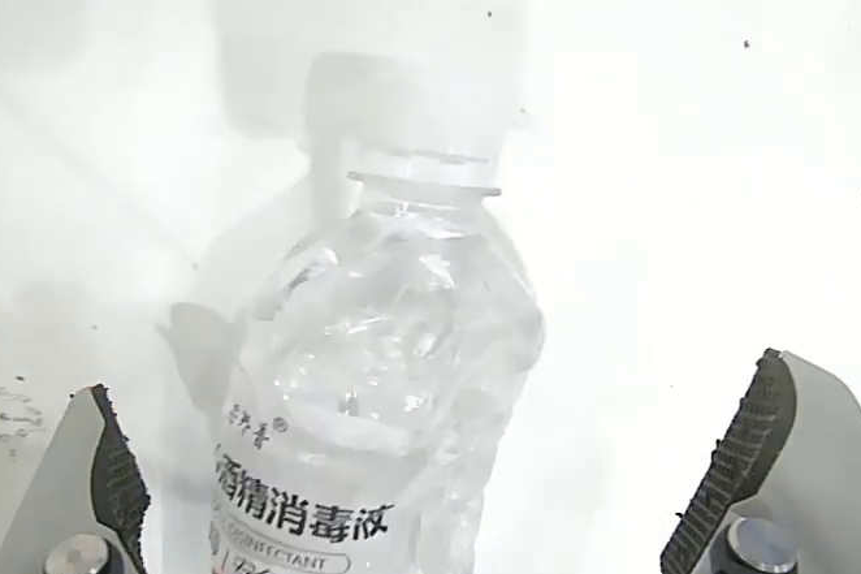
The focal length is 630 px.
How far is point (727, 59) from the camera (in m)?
0.158
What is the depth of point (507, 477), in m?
0.196
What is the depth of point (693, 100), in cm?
16.0
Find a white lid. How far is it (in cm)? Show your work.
Pixel: (415, 123)
Edges: (307, 108), (505, 131)
Size in pixels = √((505 − 307)² + (131 − 108)²) = 199 px
Physical size ≈ 4.8 cm
Distance from the camera = focal length × physical size / size in pixels = 630 × 4.8 / 199 = 15.2 cm
